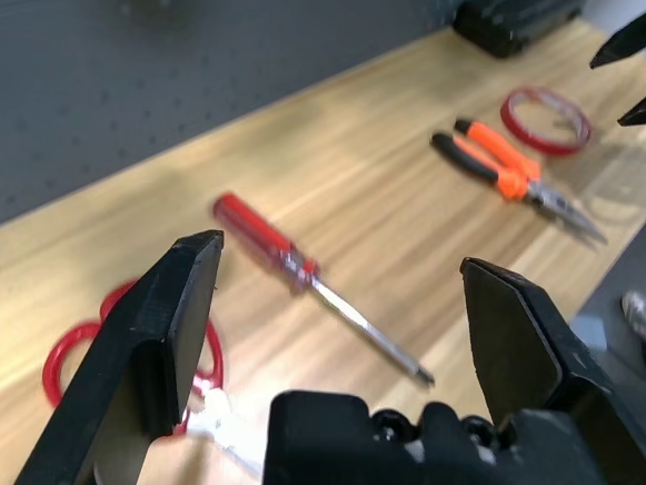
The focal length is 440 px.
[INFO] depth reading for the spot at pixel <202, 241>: 4.4 in
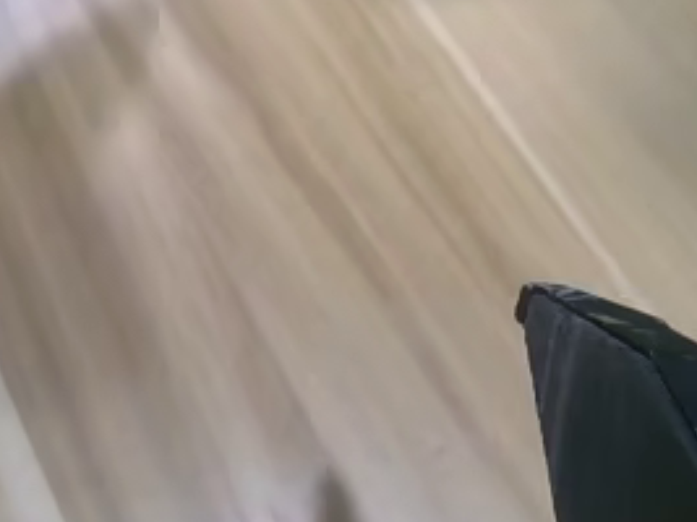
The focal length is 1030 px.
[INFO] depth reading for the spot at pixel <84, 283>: 9.2 in
